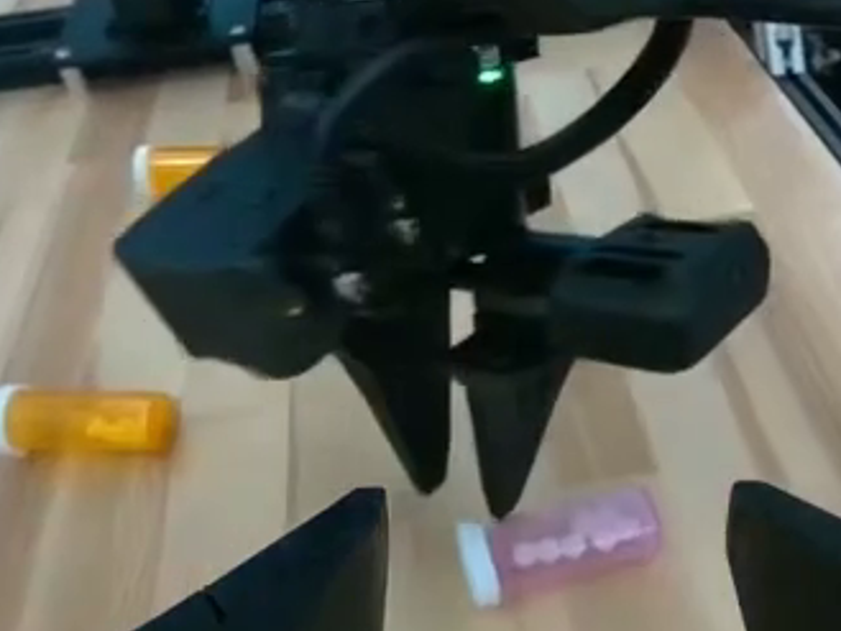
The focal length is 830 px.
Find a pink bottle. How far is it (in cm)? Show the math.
Location: (532, 553)
Opposite edges: (462, 567), (658, 527)
Apparent size = √((658 - 462)² + (567 - 527)²) = 200 px
True size ≈ 6.7 cm
Distance from the camera = focal length × true size / apparent size = 830 × 6.7 / 200 = 27.8 cm
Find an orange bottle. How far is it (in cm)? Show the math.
Location: (39, 420)
Opposite edges: (80, 454), (83, 393)
Apparent size = √((83 - 80)² + (454 - 393)²) = 61 px
True size ≈ 2.3 cm
Distance from the camera = focal length × true size / apparent size = 830 × 2.3 / 61 = 31.3 cm
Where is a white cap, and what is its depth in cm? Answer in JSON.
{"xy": [469, 532], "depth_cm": 28.1}
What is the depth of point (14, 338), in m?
0.367
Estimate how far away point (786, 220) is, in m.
0.390
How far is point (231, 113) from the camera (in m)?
0.490
